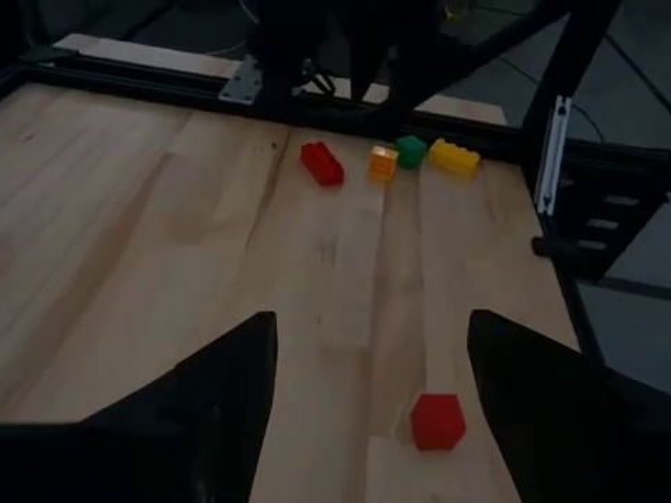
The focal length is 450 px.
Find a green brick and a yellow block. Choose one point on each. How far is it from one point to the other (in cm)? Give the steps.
Green brick: pixel (411, 147), depth ≈ 59.5 cm
Yellow block: pixel (452, 158), depth ≈ 61.3 cm
Offset across the image ≈ 5.9 cm
Depth offset = 61.3 - 59.5 = 1.8 cm
Total distance = sqrt(offset across the image^2 + depth offset^2) = sqrt(5.9^2 + 1.8^2) = 6.2 cm
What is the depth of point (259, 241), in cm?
47.6
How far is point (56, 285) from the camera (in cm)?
40.3
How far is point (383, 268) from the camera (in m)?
0.469
